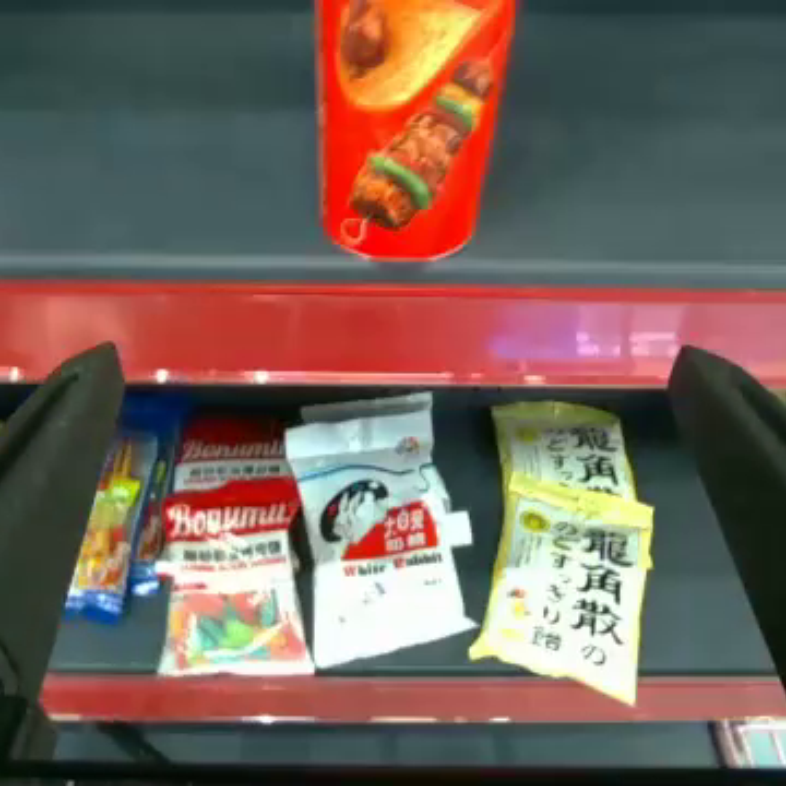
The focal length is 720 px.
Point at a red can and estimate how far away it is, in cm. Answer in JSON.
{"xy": [411, 53], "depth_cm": 22.6}
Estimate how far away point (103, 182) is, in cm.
33.3
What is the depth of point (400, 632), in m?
0.603
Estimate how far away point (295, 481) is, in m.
0.673
